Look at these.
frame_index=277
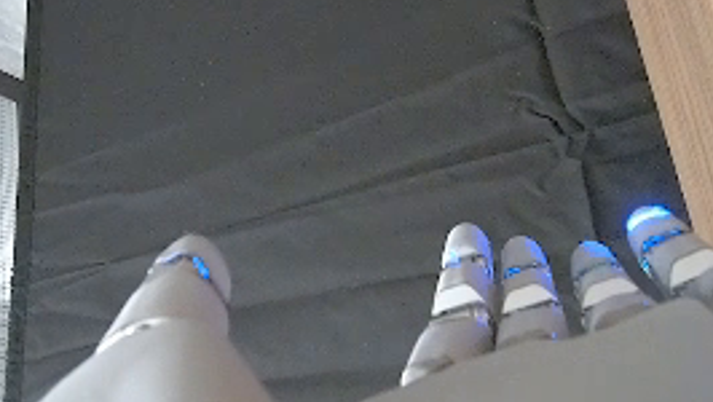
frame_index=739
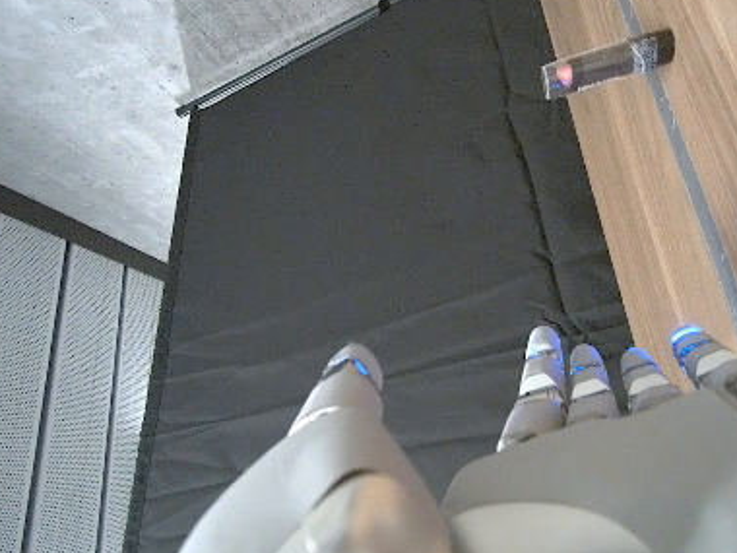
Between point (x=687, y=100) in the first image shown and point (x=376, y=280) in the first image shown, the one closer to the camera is point (x=687, y=100) in the first image shown.
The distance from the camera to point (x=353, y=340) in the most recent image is 744 mm.
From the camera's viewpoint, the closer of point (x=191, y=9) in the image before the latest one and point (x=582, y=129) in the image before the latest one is point (x=582, y=129) in the image before the latest one.
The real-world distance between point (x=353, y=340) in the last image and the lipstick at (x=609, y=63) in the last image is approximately 574 mm.
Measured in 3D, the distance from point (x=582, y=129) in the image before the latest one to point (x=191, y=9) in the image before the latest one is 568 mm.
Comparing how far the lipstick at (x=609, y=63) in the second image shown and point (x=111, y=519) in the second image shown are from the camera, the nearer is the lipstick at (x=609, y=63) in the second image shown.
